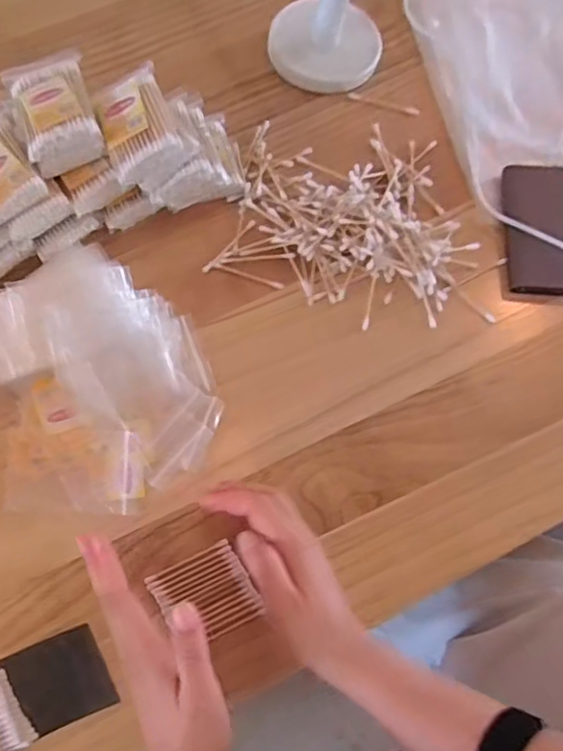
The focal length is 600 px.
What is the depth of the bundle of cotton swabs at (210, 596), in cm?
46.3
